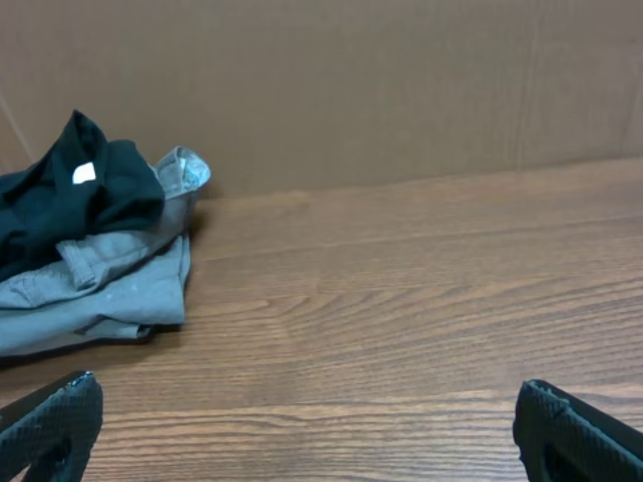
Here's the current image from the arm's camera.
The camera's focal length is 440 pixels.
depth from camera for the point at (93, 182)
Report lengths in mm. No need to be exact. 404 millimetres
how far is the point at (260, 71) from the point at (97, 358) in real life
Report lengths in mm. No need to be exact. 373 millimetres
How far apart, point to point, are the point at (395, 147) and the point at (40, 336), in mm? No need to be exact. 458 millimetres
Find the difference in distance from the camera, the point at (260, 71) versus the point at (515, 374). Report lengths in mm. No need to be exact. 233 millimetres
